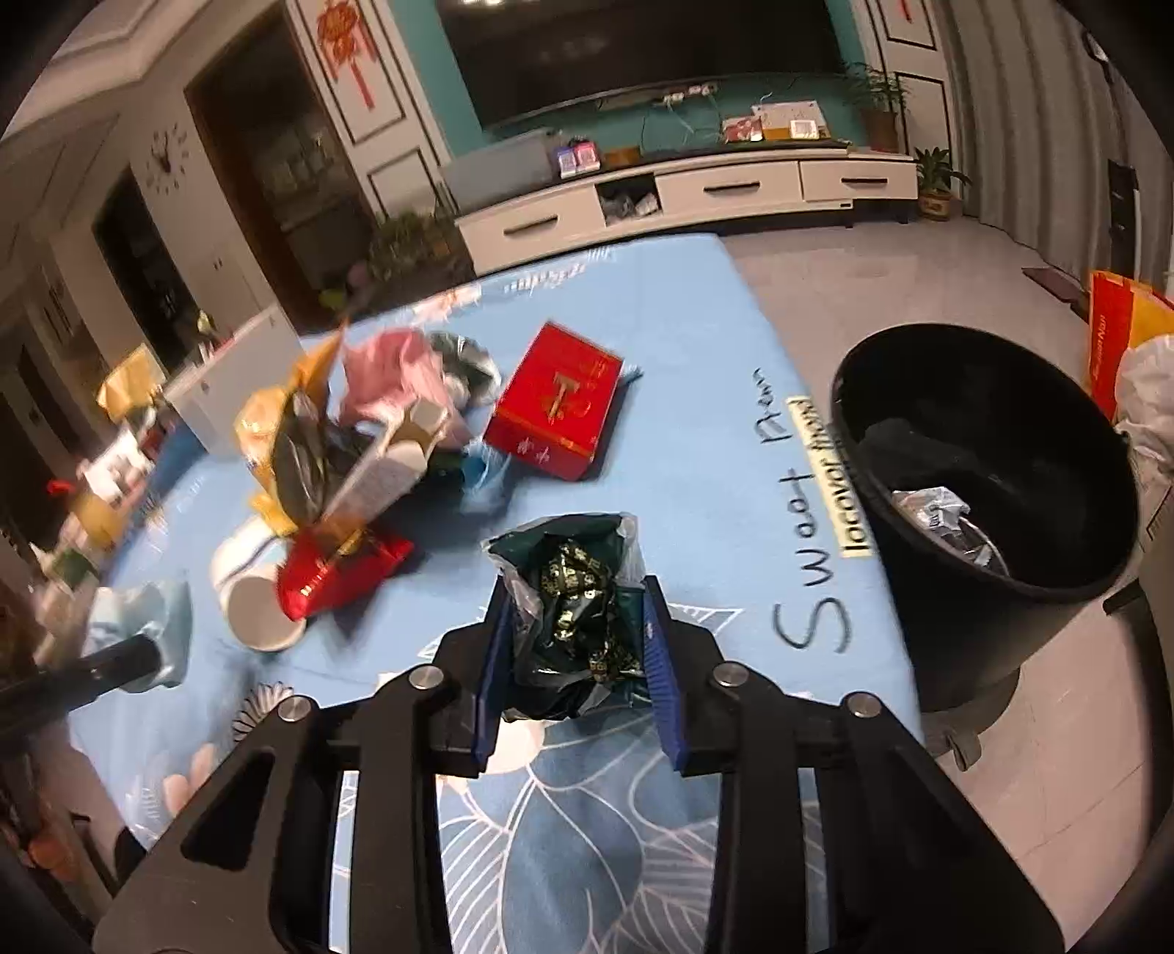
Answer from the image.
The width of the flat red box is 58 mm.
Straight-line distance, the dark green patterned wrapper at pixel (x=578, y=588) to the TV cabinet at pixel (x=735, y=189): 1874 mm.
